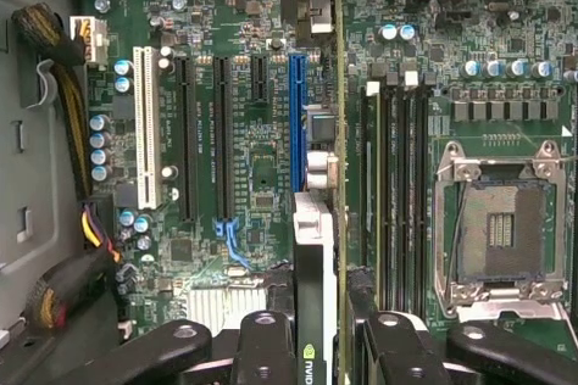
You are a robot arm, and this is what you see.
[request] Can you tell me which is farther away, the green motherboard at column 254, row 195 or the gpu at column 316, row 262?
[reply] I'd go with the green motherboard.
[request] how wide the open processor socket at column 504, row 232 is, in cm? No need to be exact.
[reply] It measures about 8 centimeters.
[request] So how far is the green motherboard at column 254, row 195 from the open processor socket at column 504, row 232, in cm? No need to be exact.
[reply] I get 14 centimeters.
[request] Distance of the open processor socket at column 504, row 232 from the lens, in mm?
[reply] Depth: 274 millimeters.
